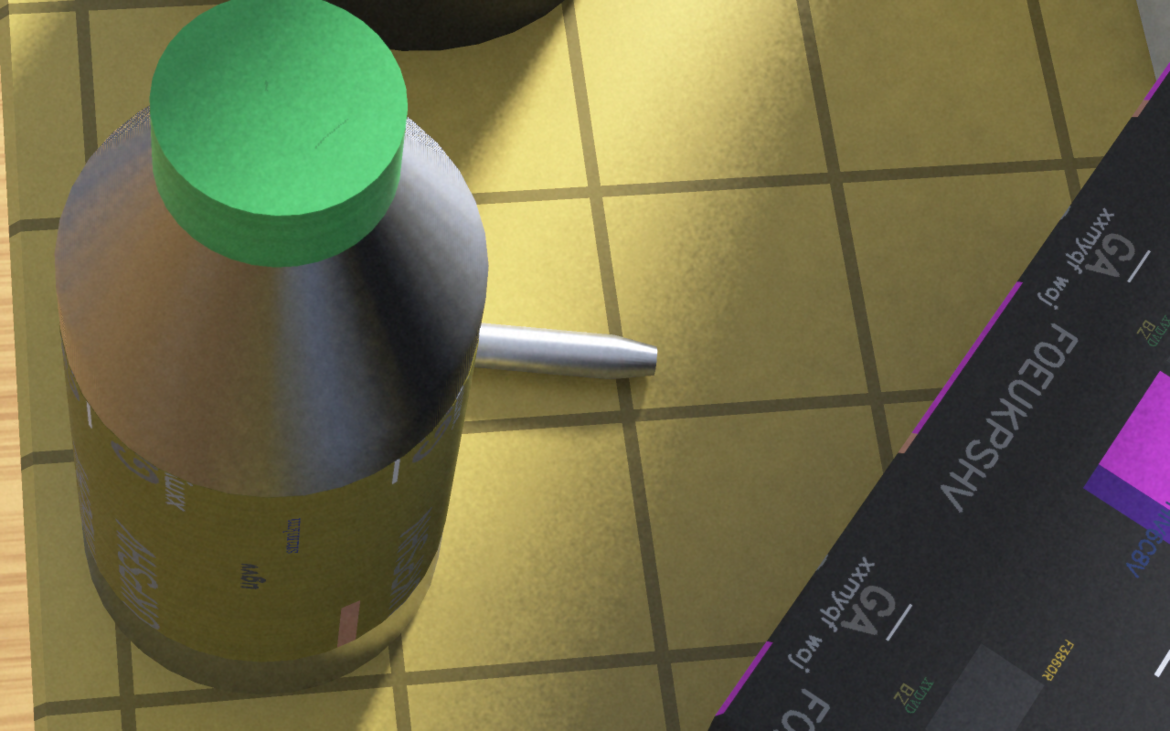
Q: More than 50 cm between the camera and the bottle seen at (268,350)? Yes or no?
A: No.
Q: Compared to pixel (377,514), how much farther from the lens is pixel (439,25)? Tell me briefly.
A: Approximately 9.8 cm.
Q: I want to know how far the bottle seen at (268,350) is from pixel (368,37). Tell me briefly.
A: Just about 4.0 cm.
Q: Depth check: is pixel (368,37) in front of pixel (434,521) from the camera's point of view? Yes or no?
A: Yes.
